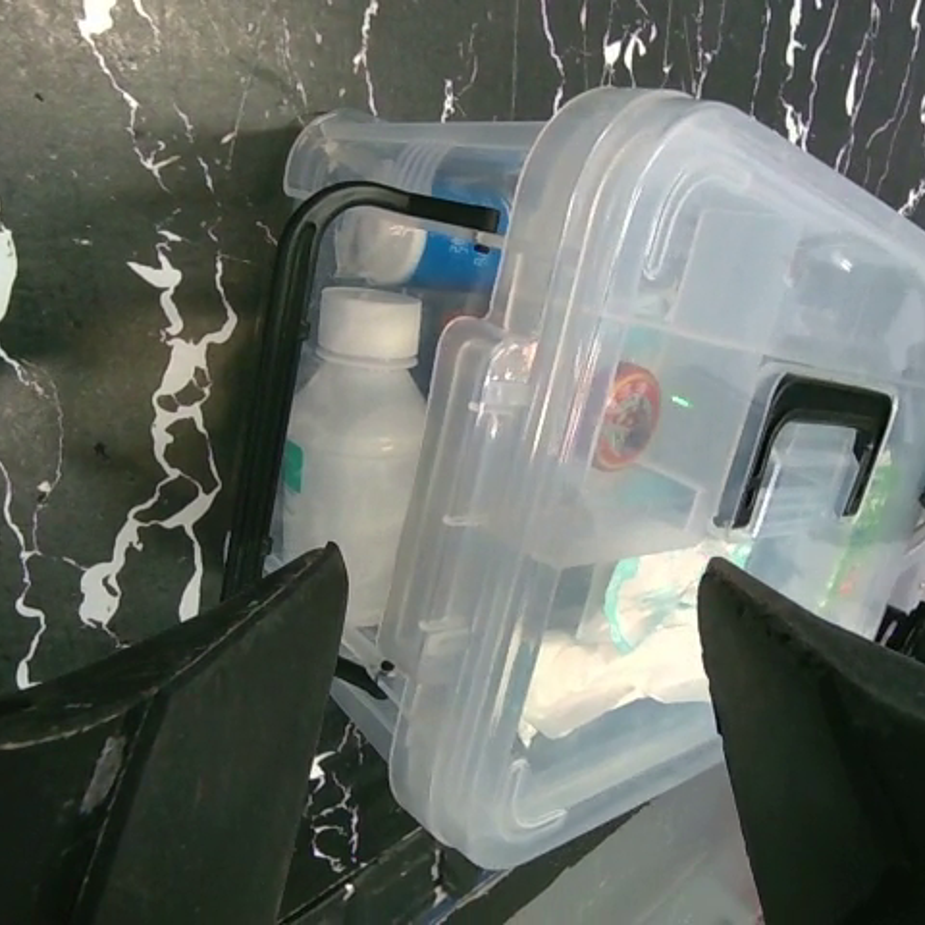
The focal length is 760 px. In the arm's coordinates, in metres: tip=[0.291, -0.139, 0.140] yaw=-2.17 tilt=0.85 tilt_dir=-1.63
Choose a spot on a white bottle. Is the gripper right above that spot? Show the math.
White bottle: pixel (357, 415)
Going straight down, the gripper lands at: (516, 563)
Gap right in the picture ≈ 0.016 m (measured in the arm's xy plane; from this camera angle, the point appears left of the landing spot)
Gap up in the picture ≈ 0.002 m
Picture right, in the arm's axes = (cos(yaw), sin(yaw)) = (cos(-2.17), sin(-2.17)) = (-0.564, -0.826)
Picture up, in the arm's axes = (-sin(yaw), cos(yaw)) = (0.826, -0.564)
Move = gap right × picture right + gap up × picture up = 0.016 × (-0.564, -0.826) + 0.002 × (0.826, -0.564) = (-0.007, -0.014) m
Goal = tip + move = (0.291, -0.139) + (-0.007, -0.014) = (0.284, -0.153) m
Distance to move = √((-0.007)² + (-0.014)²) = 0.016 m
Lined up (within 0.02 m)? 0.016 < 0.02, so yes
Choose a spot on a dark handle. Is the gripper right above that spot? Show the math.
Dark handle: pixel (802, 399)
Going straight down, the gripper lands at: (516, 563)
Gap right in the picture ≈ 0.090 m
Gap up in the picture ≈ 0.013 m
Picture right, in the arm's axes = (cos(yaw), sin(yaw)) = (cos(-2.17), sin(-2.17)) = (-0.564, -0.826)
Picture up, in the arm's axes = (-sin(yaw), cos(yaw)) = (0.826, -0.564)
Move = gap right × picture right + gap up × picture up = 0.090 × (-0.564, -0.826) + 0.013 × (0.826, -0.564) = (-0.040, -0.082) m
Goal = tip + move = (0.291, -0.139) + (-0.040, -0.082) = (0.251, -0.221) m
Distance to move = √((-0.040)² + (-0.082)²) = 0.091 m
Lined up (within 0.02 m)? 0.091 ≥ 0.02, so no
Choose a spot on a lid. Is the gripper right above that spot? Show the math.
Lid: pixel (721, 355)
Going straight down, the gripper lands at: (516, 563)
Gap right in the picture ≈ 0.054 m
Gap up in the picture ≈ 0.033 m
Picture right, in the arm's axes = (cos(yaw), sin(yaw)) = (cos(-2.17), sin(-2.17)) = (-0.564, -0.826)
Picture up, in the arm's axes = (-sin(yaw), cos(yaw)) = (0.826, -0.564)
Move = gap right × picture right + gap up × picture up = 0.054 × (-0.564, -0.826) + 0.033 × (0.826, -0.564) = (-0.003, -0.063) m
Goal = tip + move = (0.291, -0.139) + (-0.003, -0.063) = (0.288, -0.202) m
Distance to move = √((-0.003)² + (-0.063)²) = 0.063 m
Lined up (within 0.02 m)? 0.063 ≥ 0.02, so no
